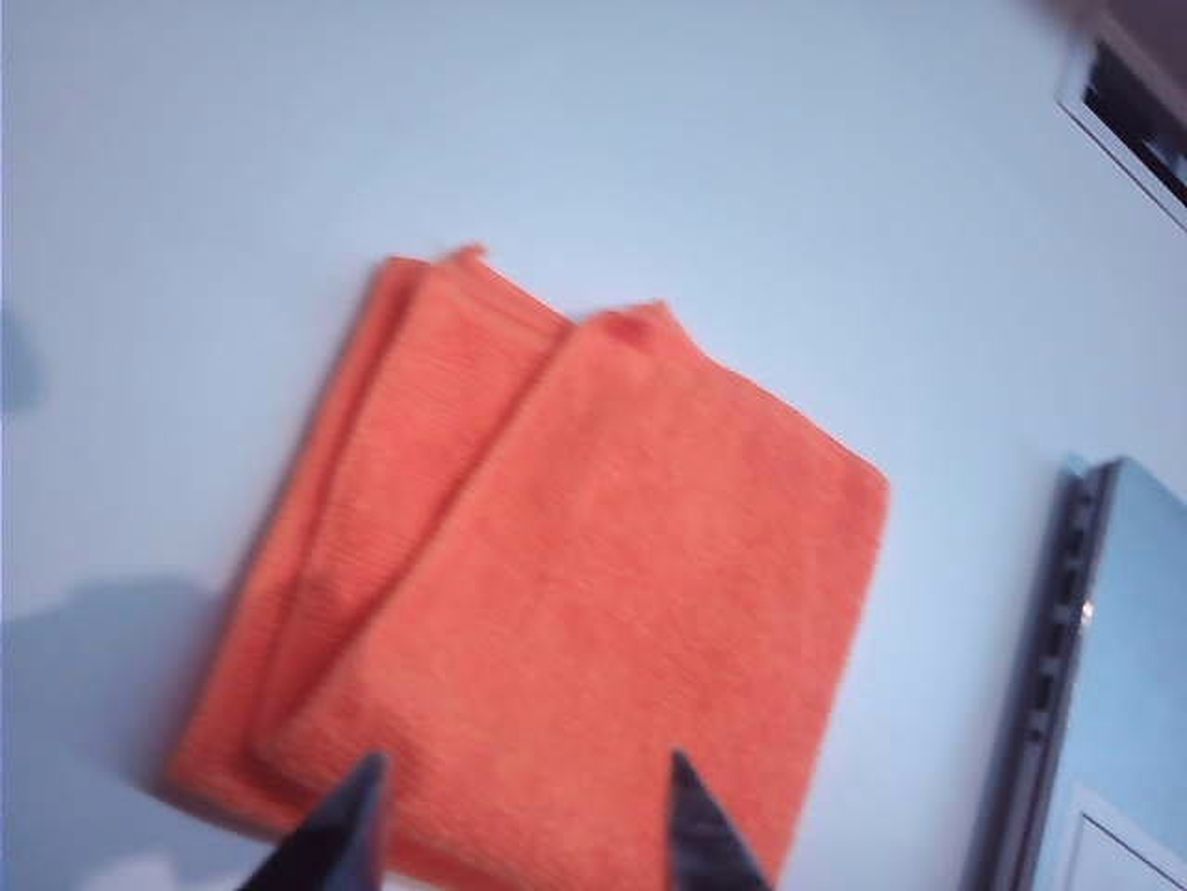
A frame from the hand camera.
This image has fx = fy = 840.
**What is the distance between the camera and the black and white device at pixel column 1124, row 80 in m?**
0.458 m

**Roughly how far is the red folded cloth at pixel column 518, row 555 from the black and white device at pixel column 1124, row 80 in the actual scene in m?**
0.448 m

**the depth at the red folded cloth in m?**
0.218 m

